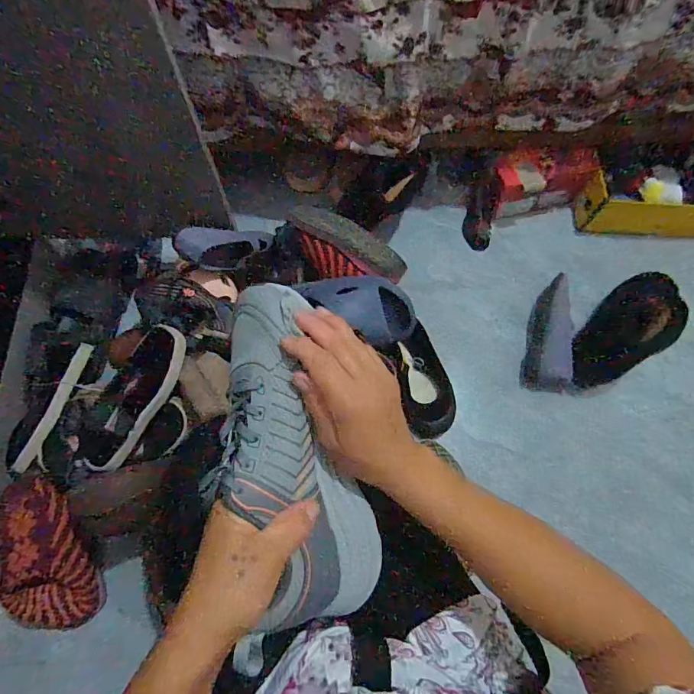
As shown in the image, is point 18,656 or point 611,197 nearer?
point 18,656

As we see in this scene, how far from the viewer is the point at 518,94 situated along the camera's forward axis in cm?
71.3

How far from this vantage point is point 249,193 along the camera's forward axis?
0.736 meters

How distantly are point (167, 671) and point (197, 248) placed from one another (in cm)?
58.7

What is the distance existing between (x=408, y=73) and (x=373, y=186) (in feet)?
0.635

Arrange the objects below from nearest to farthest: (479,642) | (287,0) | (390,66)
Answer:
(479,642) → (287,0) → (390,66)

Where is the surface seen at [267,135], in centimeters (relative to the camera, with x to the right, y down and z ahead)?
(-12.9, -34.5, 70.6)

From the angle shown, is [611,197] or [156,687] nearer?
[156,687]

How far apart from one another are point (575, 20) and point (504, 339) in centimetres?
50.2

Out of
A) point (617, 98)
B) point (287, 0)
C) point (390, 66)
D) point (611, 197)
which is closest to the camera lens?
point (287, 0)

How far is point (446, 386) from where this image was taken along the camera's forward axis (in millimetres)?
783

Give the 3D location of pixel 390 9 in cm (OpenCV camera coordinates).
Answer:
(5.8, -45.5, 58.3)

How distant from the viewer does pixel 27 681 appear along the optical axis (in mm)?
605

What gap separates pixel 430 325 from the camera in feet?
2.856

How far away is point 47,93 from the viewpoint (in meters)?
0.478

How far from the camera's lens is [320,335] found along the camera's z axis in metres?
0.331

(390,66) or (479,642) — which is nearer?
(479,642)

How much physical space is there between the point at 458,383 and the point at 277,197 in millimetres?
479

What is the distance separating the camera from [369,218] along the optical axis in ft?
2.779

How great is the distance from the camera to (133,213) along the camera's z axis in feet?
2.032

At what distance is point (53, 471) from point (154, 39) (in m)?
0.615

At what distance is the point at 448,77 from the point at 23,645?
104.8cm

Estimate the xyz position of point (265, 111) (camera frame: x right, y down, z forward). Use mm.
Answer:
(-129, -373, 684)
